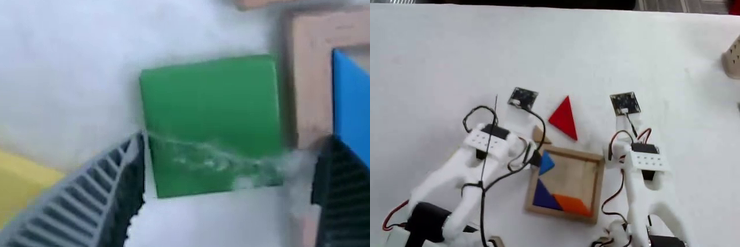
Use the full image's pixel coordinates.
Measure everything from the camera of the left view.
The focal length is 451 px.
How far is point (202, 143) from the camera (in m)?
0.12
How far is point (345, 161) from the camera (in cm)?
10.8
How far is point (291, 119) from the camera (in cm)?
12.5
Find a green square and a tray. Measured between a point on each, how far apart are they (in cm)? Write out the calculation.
Green square: pixel (211, 108), depth ≈ 11.6 cm
Tray: pixel (307, 43), depth ≈ 11.7 cm
Difference in the image plane ≈ 3.0 cm
Depth difference = 11.7 − 11.6 = 0.1 cm
Total distance = √(difference in the image plane² + depth difference²) = √(3.0² + 0.1²) = 3.0 cm
